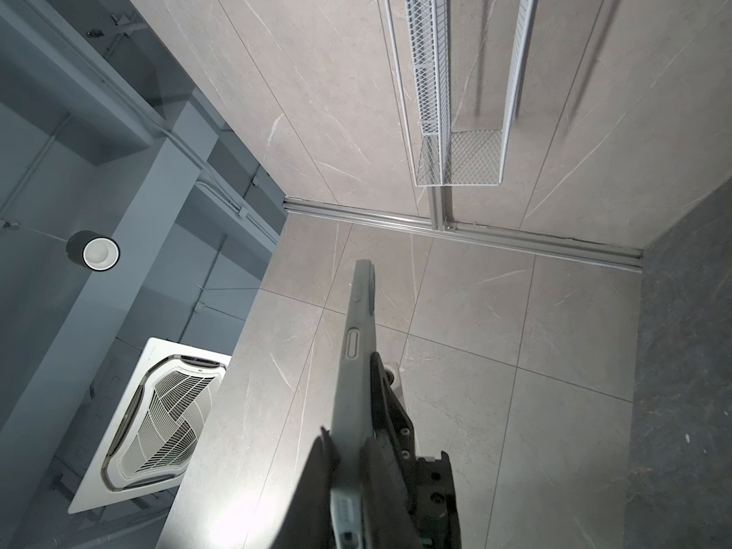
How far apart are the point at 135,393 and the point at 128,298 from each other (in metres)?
0.552

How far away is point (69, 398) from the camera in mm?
1660

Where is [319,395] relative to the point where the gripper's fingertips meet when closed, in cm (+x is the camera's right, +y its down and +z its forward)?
(-12.0, 24.7, 70.9)

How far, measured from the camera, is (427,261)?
852 millimetres

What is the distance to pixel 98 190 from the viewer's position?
1.940m

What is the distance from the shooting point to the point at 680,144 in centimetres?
46.6

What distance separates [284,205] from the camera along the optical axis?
1019 millimetres

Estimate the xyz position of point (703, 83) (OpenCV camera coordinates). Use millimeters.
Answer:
(397, -212, 392)

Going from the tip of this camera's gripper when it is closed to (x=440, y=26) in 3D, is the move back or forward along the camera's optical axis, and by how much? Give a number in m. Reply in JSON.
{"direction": "forward", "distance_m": 0.289}

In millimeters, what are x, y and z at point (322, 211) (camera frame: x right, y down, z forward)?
(-143, -190, 978)

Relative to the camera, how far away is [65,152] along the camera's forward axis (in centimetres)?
191.4

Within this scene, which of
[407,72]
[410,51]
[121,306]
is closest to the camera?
[410,51]

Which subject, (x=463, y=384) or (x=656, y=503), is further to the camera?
(x=463, y=384)

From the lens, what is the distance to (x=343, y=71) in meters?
0.513

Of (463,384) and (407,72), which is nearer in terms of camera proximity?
(407,72)

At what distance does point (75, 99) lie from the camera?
1.707 metres

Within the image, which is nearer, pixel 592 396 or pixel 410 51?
pixel 410 51

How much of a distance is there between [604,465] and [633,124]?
570 millimetres

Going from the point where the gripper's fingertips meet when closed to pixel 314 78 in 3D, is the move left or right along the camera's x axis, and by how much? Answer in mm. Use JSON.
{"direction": "left", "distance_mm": 86}

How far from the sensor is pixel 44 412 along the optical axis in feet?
5.120

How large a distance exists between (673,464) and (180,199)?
2518 millimetres

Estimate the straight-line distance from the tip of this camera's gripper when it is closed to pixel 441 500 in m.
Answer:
0.126

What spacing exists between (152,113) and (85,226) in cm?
80.0

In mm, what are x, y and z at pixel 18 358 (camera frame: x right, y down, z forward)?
(-1912, 434, 1568)

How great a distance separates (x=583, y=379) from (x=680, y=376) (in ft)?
0.720

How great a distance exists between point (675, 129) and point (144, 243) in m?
2.365

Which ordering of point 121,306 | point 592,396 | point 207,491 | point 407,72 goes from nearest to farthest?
1. point 407,72
2. point 592,396
3. point 207,491
4. point 121,306
